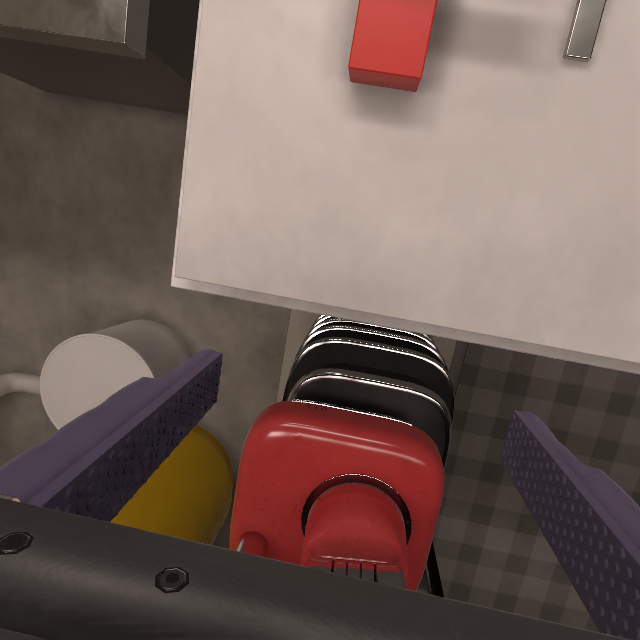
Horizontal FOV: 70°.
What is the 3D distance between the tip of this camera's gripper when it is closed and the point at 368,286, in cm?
31.9

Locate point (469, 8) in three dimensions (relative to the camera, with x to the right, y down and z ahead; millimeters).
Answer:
(147, -306, 448)

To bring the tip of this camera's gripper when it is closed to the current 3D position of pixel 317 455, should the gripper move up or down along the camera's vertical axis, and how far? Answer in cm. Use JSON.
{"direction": "down", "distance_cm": 17.4}

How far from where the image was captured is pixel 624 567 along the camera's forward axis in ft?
0.358

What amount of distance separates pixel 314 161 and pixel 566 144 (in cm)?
25.8

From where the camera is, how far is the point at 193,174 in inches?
19.96

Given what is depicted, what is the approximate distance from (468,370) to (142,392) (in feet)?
4.802

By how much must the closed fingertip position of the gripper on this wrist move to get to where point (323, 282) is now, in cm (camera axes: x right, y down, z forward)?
(-1.4, -8.0, 31.2)

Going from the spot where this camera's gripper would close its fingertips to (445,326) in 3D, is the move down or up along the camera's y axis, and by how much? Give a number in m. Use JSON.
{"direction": "up", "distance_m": 0.031}

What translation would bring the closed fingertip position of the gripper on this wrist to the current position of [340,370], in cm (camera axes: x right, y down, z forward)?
(2.1, 5.8, 66.2)

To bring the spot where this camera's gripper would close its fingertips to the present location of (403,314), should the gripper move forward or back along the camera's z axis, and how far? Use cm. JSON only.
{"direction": "forward", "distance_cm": 30.9}

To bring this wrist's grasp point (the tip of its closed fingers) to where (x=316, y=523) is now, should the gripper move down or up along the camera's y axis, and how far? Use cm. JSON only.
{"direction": "down", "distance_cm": 24.9}

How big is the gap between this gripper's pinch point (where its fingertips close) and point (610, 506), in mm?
100

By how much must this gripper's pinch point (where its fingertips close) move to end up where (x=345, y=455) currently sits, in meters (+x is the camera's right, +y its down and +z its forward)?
(0.022, 0.173, 0.507)

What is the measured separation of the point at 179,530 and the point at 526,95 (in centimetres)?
123.0

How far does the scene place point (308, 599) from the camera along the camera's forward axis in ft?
0.215

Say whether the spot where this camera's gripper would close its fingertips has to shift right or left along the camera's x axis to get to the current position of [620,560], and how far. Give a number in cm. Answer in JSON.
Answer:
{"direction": "right", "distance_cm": 5.6}

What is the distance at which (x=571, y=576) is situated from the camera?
131 millimetres

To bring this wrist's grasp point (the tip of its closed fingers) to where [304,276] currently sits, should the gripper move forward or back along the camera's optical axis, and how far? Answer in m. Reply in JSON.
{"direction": "forward", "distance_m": 0.312}

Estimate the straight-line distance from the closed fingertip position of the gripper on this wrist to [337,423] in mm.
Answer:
537
